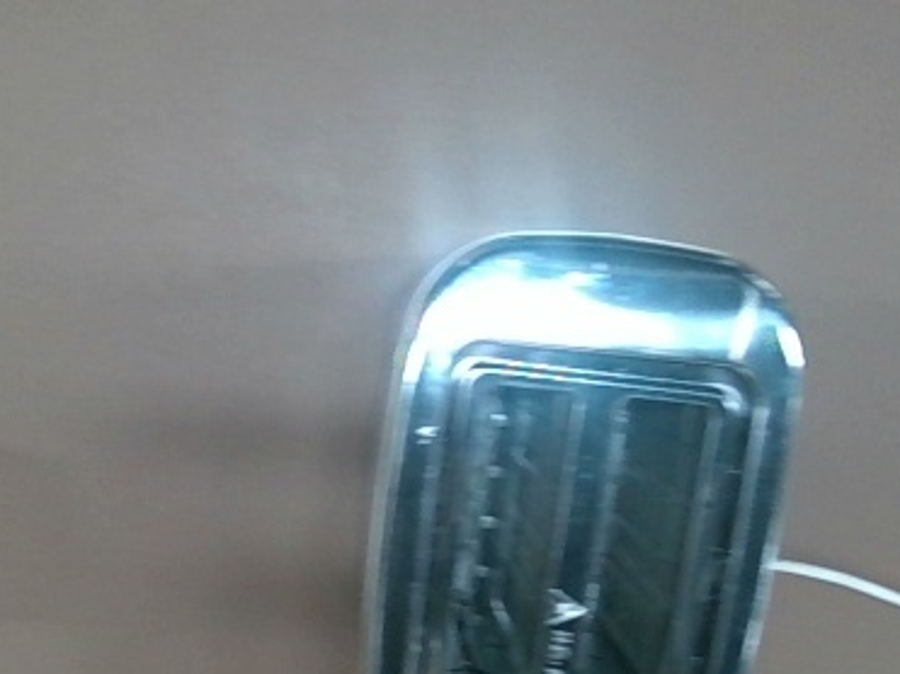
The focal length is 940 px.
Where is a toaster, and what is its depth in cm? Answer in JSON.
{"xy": [583, 539], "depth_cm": 37.1}
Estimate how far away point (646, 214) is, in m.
0.522
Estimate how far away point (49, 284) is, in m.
0.543
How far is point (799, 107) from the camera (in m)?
0.508
